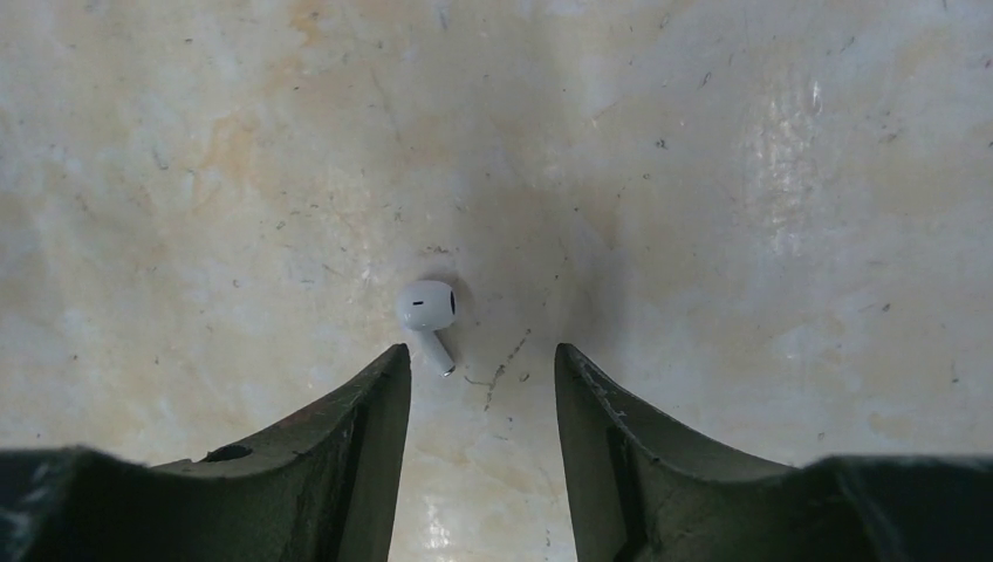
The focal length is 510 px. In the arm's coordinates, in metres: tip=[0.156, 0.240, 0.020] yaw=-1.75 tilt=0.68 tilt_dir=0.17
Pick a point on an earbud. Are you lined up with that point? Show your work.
Earbud: at (425, 301)
Going straight down, the gripper lands at: (491, 343)
Error right in the picture ~ -0.021 m
Error up in the picture ~ 0.013 m
Picture right, in the arm's axes = (cos(yaw), sin(yaw)) = (cos(-1.75), sin(-1.75)) = (-0.178, -0.984)
Picture up, in the arm's axes = (-sin(yaw), cos(yaw)) = (0.984, -0.178)
Move = error right * picture right + error up * picture up = -0.021 * (-0.178, -0.984) + 0.013 * (0.984, -0.178) = (0.017, 0.018) m
Target = tip + move = (0.156, 0.240) + (0.017, 0.018) = (0.173, 0.258) m
Distance to move = sqrt(0.017**2 + 0.018**2) = 0.025 m
Lined up (within 0.02 m)? 0.025 >= 0.02, so no
